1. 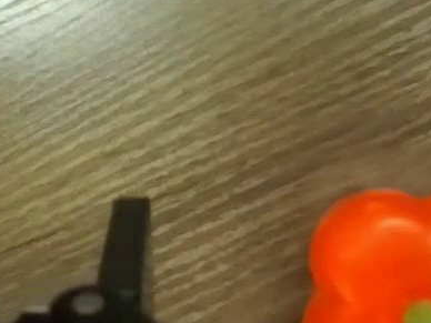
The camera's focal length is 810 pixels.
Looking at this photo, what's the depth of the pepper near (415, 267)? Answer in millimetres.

Roughly 169 millimetres.

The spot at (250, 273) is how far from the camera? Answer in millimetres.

I'd estimate 220 millimetres.

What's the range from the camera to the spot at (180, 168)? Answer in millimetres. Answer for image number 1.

It's roughly 220 millimetres from the lens.

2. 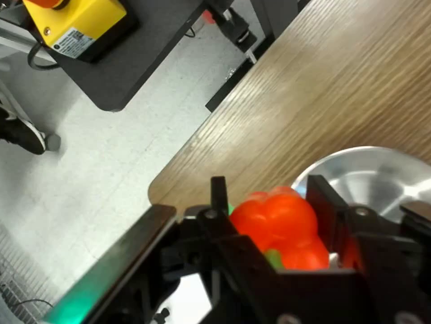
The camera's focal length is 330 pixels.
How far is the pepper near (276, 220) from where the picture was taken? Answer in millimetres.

Its depth is about 146 millimetres.

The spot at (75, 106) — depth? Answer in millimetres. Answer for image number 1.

About 222 millimetres from the camera.

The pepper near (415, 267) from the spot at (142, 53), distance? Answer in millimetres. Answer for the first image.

Somewhere around 93 millimetres.

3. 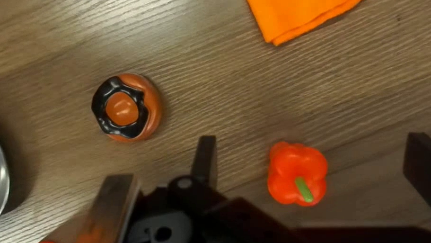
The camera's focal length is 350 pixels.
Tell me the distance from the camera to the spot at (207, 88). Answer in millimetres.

Around 316 millimetres.

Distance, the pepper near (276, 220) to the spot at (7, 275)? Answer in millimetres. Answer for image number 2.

That's roughly 1548 millimetres.

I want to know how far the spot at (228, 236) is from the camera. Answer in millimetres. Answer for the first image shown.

About 219 millimetres from the camera.

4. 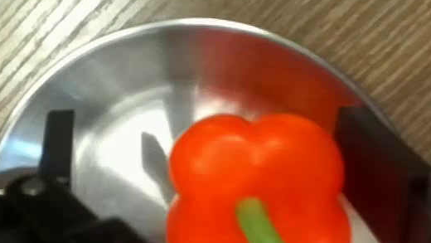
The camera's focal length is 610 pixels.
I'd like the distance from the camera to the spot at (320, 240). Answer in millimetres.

Looks like 160 millimetres.

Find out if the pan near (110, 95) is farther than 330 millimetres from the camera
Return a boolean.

False

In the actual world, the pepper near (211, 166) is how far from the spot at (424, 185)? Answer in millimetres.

That's roughly 48 millimetres.

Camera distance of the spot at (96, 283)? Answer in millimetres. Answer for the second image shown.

Maybe 90 millimetres.

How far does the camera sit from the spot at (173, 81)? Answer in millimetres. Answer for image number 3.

I'd estimate 319 millimetres.

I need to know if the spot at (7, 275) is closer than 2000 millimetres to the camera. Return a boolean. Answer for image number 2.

True

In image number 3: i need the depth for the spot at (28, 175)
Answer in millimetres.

I'd say 354 millimetres.

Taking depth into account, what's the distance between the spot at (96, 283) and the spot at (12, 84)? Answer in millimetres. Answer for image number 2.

~1466 millimetres

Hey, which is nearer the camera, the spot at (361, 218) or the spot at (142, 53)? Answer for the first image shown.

I'd say the spot at (361, 218).

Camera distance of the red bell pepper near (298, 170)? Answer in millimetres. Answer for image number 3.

The red bell pepper near (298, 170) sits about 268 millimetres away.

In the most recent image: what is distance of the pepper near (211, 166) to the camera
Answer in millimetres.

The pepper near (211, 166) sits about 159 millimetres away.

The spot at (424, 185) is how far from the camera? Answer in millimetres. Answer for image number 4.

Its depth is about 143 millimetres.

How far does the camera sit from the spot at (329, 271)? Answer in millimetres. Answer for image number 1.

It's roughly 180 millimetres from the lens.

